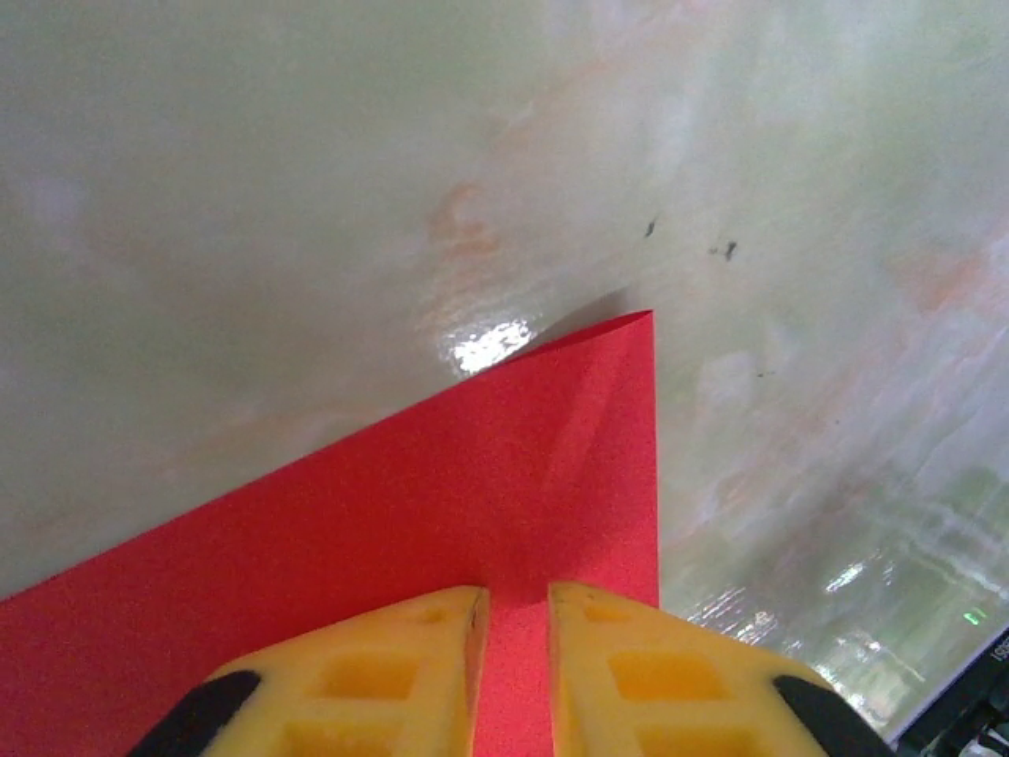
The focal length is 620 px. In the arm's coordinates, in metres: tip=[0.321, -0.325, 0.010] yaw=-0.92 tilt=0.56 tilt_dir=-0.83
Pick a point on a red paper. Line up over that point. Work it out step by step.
Red paper: pixel (510, 484)
Where the gripper would land: (511, 571)
Offset right in the image ≈ -0.002 m
Offset up in the image ≈ 0.019 m
Image right, in the arm's axes = (cos(yaw), sin(yaw)) = (cos(-0.92), sin(-0.92)) = (0.606, -0.796)
Image up, in the arm's axes = (-sin(yaw), cos(yaw)) = (0.796, 0.606)
Move = offset right * image right + offset up * image up = -0.002 * (0.606, -0.796) + 0.019 * (0.796, 0.606) = (0.014, 0.013) m
New position = tip + move = (0.321, -0.325) + (0.014, 0.013) = (0.335, -0.312) m
Distance to move = sqrt(0.014^2 + 0.013^2) = 0.019 m
Lined up before moving (within 0.02 m)? 0.019 < 0.02, so yes
